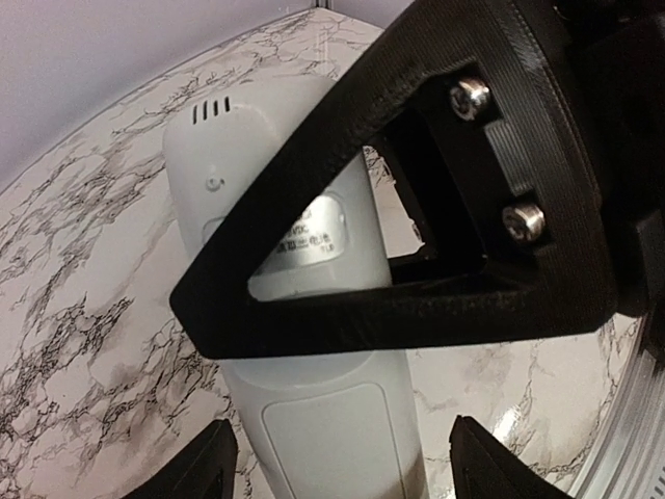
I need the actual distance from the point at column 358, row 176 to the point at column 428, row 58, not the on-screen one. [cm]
2.9 cm
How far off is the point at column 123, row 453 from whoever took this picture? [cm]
20.7 cm
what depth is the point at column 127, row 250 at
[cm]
29.7 cm
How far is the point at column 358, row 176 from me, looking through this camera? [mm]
68 mm
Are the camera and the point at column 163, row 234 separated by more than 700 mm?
no
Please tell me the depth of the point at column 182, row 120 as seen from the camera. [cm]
6.5 cm
